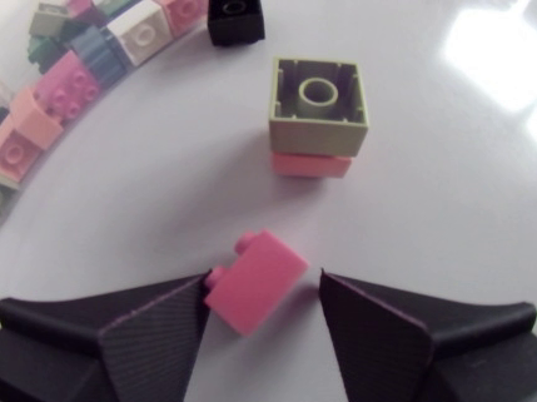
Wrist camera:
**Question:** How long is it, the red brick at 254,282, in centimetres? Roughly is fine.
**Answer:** 3

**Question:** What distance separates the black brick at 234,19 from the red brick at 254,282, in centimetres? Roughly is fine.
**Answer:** 13

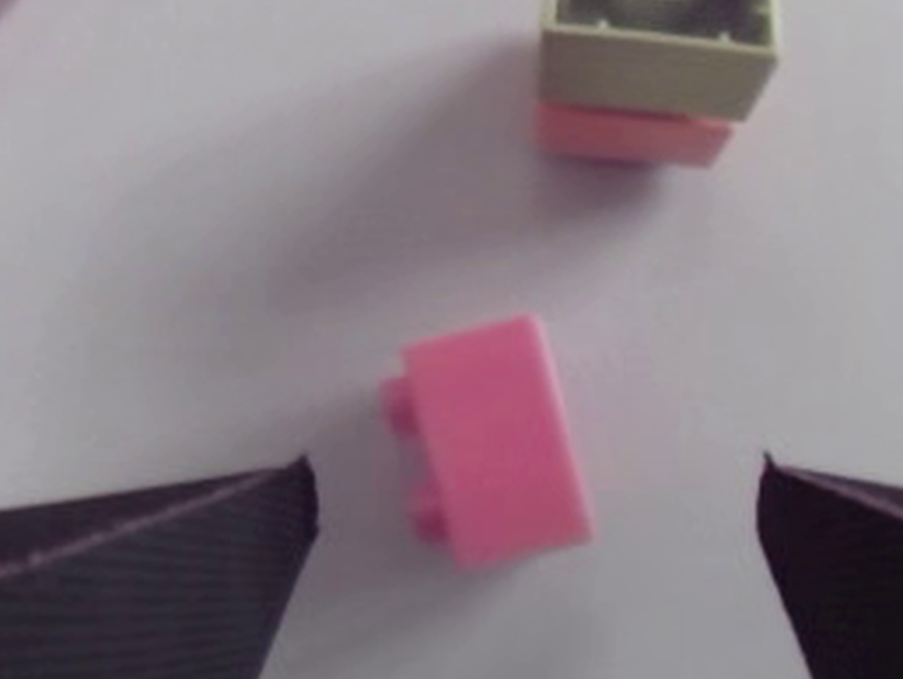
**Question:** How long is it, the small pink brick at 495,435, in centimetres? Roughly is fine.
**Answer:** 3

